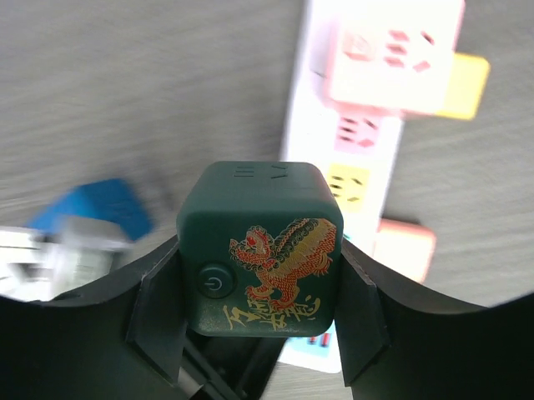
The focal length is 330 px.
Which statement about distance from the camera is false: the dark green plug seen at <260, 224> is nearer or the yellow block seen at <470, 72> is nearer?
the yellow block is nearer
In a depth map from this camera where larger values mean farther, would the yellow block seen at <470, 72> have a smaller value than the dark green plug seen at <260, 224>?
no
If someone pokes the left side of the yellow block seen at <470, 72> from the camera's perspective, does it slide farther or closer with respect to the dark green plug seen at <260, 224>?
farther
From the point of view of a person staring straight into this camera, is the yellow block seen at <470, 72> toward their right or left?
left
